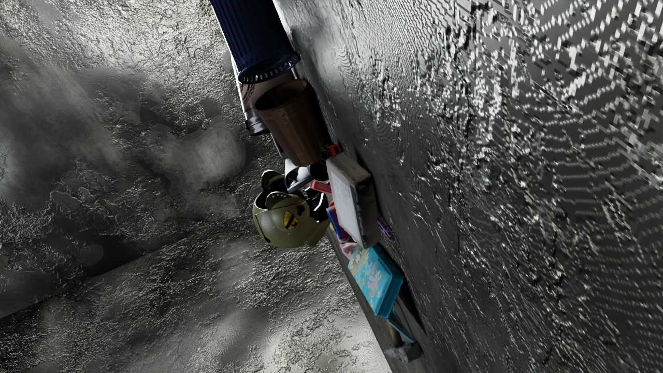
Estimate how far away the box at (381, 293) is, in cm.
101.8
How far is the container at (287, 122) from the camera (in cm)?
109.7
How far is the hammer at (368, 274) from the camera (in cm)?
130.5
